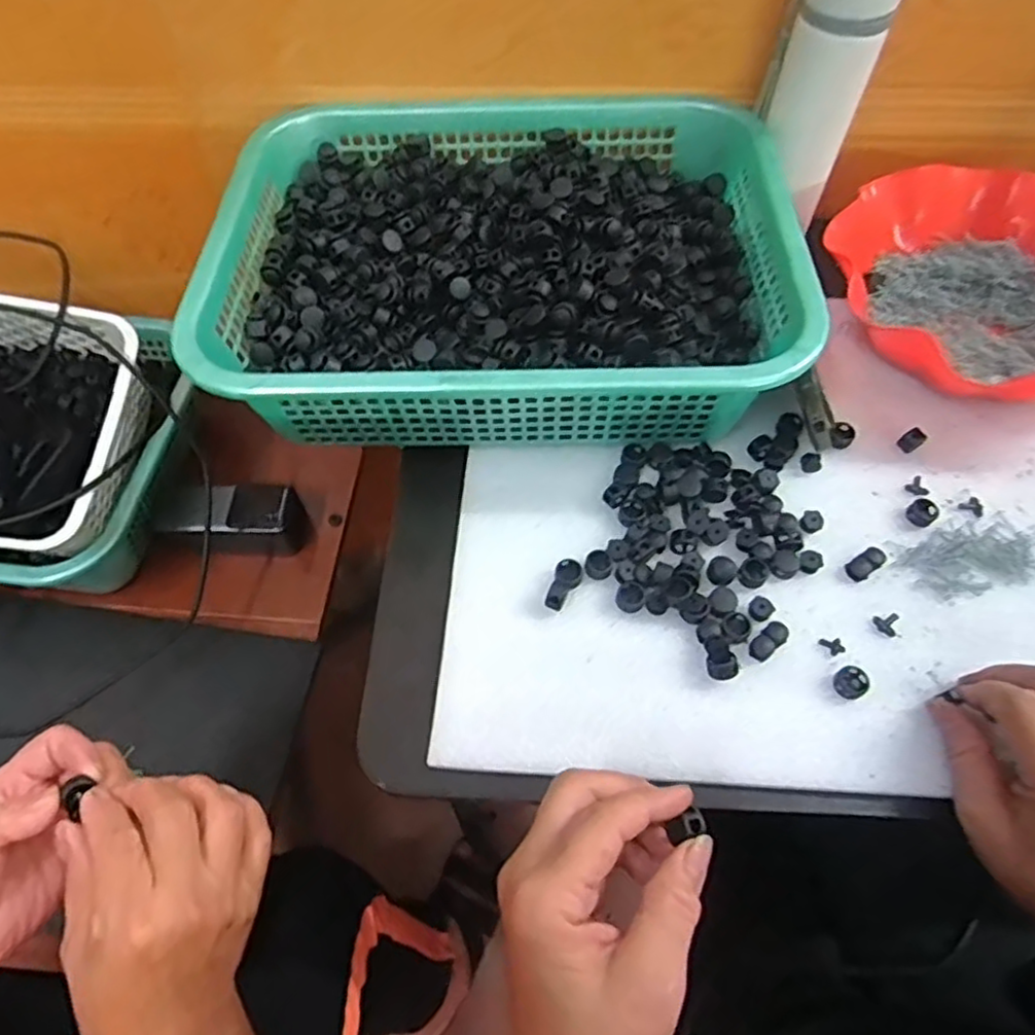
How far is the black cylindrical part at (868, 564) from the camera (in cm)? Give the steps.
Endpoints: (848, 577), (882, 550)
True size ≈ 2.7 cm
Apparent size = √((882 − 848)² + (577 − 550)²) = 43 px
Focal length ≈ 700 px
Depth = focal length × true size ÷ apparent size = 700 × 2.7 ÷ 43 = 44.0 cm
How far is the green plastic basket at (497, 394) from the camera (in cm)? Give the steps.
Endpoints: (172, 321), (828, 308)
True size ≈ 46.6 cm
Apparent size = √((828 − 172)² + (321 − 308)²) = 656 px
Depth = focal length × true size ÷ apparent size = 700 × 46.6 ÷ 656 = 49.7 cm
